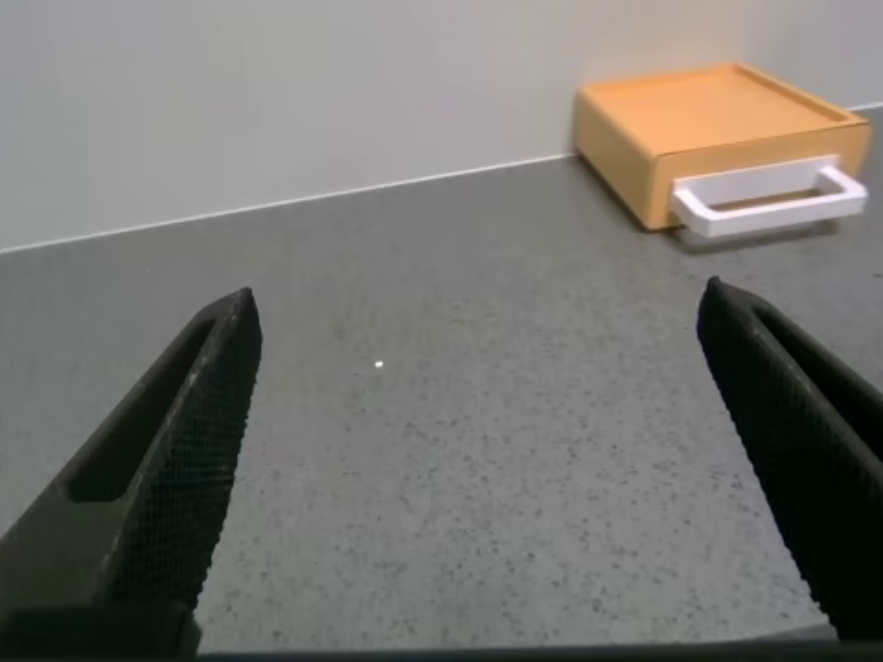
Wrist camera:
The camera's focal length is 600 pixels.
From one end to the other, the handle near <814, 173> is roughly 0.15 m.
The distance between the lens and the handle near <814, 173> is 0.52 m.
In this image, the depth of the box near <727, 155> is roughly 0.51 m.
